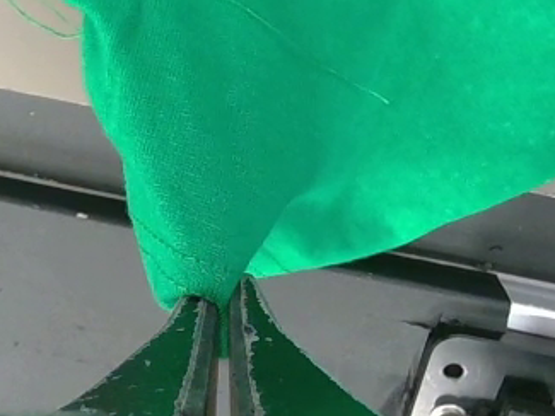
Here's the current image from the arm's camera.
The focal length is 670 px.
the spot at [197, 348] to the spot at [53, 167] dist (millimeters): 165
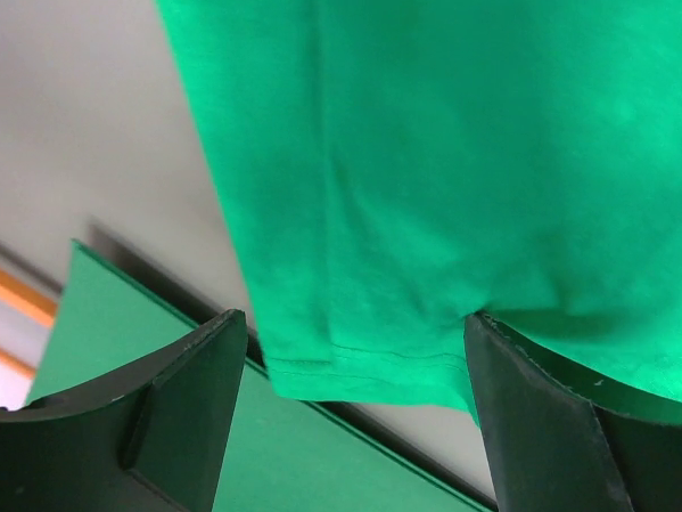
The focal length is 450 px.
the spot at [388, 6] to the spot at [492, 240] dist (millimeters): 69
